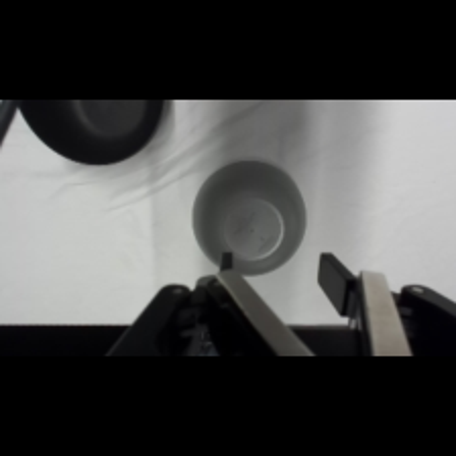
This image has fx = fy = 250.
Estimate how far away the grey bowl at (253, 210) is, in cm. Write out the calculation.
True size ≈ 16.3 cm
Edges: (249, 161), (249, 273)
Apparent size = 273 - 161 = 112 px
Depth = focal length · true size / apparent size = 250 · 16.3 / 112 = 36.4 cm
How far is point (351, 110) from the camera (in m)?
0.35
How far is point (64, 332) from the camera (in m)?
0.43
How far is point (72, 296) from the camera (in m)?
0.41
